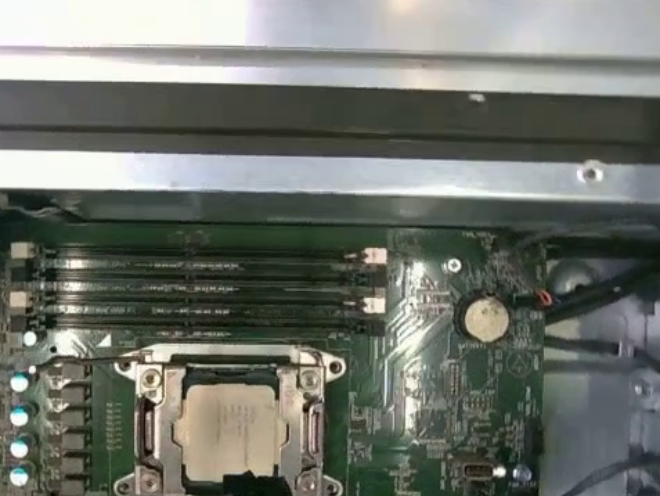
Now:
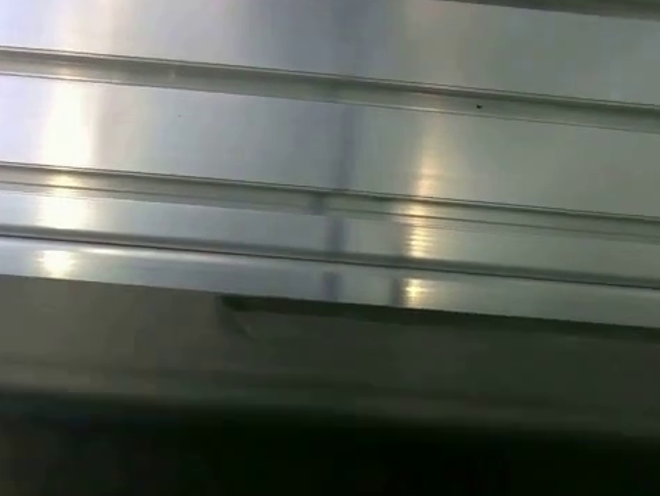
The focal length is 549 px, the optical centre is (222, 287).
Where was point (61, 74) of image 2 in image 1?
[118, 61]
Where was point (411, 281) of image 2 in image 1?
hidden
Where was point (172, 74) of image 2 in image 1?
[198, 56]
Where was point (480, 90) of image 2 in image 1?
[421, 52]
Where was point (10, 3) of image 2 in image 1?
[79, 13]
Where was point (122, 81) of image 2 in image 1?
[162, 63]
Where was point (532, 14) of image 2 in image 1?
out of view
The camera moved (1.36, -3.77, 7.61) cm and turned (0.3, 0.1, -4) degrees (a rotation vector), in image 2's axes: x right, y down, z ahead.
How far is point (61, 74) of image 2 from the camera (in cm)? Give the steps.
Match in image 1: (118, 61)
Lens distortion: small
Without the rotation = (118, 61) rotated by (-0.3, -0.1, 4) degrees = (133, 58)
Parallax in x = 133 - 61 = 72 px
Pixels from centre = 133 - 222 = -89 px
Depth = (focal length * move right - pixels from centre * move ahead) / parallax = (549 * 1.36 - (-89) * 7.61) / 72 = (746.64 - (-677.29)) / 72 = 1423.93 / 72 = 19.8 cm
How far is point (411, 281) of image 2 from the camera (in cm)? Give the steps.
Match in image 1: hidden, so can't triangulate
Depth by eye ≈ 21.3 cm
